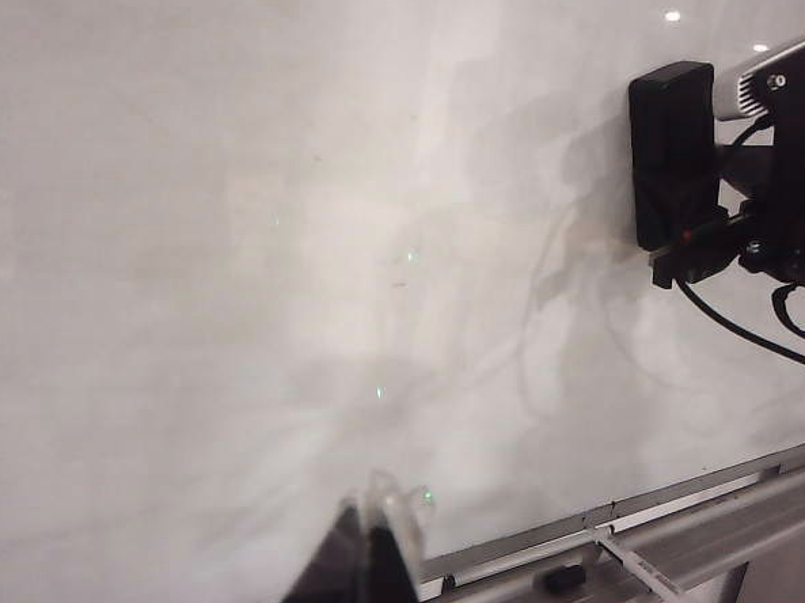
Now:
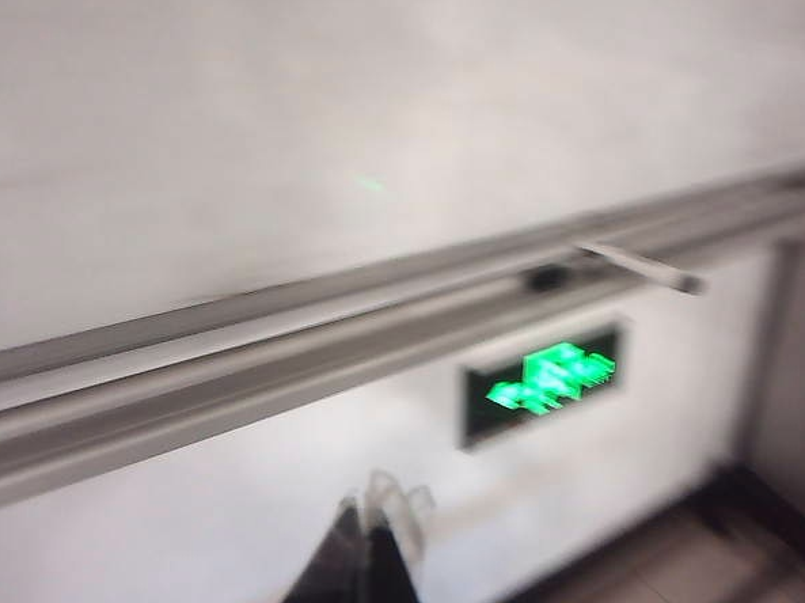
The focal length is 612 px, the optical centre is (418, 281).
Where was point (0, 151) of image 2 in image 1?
[68, 509]
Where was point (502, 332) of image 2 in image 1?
out of view
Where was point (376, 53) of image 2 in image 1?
[431, 394]
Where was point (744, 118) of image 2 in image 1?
[750, 415]
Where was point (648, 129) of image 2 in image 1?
[664, 432]
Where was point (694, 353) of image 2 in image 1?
hidden
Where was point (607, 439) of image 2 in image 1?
out of view
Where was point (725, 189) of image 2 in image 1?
[728, 477]
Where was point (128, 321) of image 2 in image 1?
out of view
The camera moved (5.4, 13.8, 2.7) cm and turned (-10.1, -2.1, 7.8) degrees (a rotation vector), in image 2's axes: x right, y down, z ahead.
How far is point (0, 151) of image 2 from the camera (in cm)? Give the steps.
Match in image 1: (68, 509)
Lens distortion: small
With the camera's turn undone = (68, 509) rotated by (10.1, 2.1, -7.8) degrees = (139, 430)
Shift in y = 430 - 151 = 279 px
Pixels from centre = 430 - 281 = 149 px
Depth = (focal length × move down - pixels from centre × move ahead) / shift = (612 × 13.8 - 149 × 2.7) / 279 = (8445.6 - 402.3) / 279 = 8043.3 / 279 = 28.8 cm
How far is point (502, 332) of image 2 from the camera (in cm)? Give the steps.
Match in image 1: out of view, so can't triangulate
Depth by eye ≈ 43.5 cm
